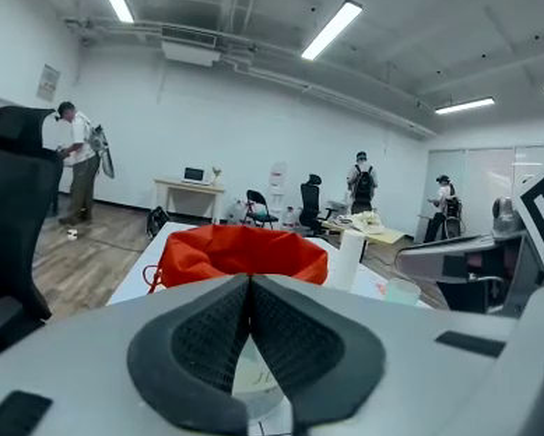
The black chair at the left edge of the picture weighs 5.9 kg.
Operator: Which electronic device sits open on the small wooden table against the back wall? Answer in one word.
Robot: Laptop
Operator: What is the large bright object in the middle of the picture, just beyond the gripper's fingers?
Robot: It is a red-orange fabric bag with a drawstring.
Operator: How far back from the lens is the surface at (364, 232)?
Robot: About 1.69 m.
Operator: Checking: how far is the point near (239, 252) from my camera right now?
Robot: About 0.32 m.
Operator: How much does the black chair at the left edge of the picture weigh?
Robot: The black chair at the left edge weighs 5.9 kg.
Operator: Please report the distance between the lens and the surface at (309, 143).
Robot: About 4.03 m.
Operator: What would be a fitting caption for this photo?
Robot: A gripper reaches over a white table in a bright workroom while people wearing backpacks work in the background.
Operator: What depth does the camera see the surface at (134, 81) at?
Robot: About 2.84 m.
